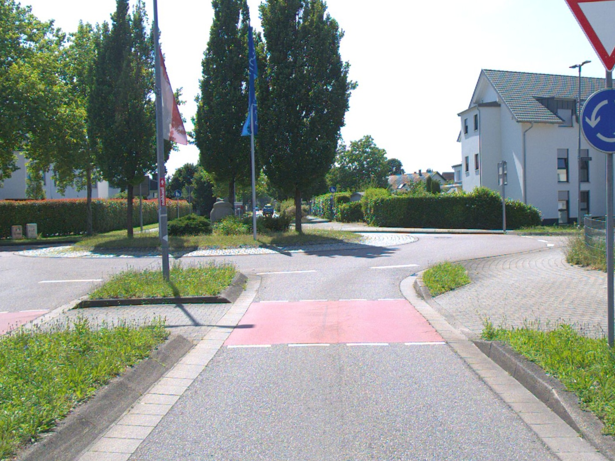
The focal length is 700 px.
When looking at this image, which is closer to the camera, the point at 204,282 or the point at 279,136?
the point at 204,282

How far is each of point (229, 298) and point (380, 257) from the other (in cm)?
909

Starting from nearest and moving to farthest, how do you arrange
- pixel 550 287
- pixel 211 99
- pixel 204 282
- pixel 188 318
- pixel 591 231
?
1. pixel 188 318
2. pixel 550 287
3. pixel 204 282
4. pixel 591 231
5. pixel 211 99

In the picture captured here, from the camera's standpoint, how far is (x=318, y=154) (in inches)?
1090

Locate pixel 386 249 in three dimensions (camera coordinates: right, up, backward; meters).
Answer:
(2.66, -0.61, -23.58)

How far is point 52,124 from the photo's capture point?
3724 centimetres

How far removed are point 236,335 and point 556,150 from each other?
43505mm

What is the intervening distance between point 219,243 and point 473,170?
31.7 m

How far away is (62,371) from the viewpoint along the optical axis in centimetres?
573

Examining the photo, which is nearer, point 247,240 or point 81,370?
point 81,370

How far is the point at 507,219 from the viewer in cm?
4293

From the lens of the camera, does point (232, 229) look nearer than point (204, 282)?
No

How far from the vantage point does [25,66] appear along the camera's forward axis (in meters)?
35.4

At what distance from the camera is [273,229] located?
99.3 feet

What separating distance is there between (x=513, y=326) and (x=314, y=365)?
9.95 feet

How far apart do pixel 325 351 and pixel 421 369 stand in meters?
1.37

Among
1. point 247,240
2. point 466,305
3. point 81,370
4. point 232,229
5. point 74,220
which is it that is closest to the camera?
point 81,370

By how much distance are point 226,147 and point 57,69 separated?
33.9ft

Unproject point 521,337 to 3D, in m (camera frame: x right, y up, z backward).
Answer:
(2.25, -1.08, -7.31)

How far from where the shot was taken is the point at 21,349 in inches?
268

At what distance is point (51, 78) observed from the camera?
120 ft

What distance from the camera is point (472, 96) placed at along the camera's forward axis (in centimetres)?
5451

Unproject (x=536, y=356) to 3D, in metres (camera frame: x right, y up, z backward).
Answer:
(2.19, -1.14, -6.63)
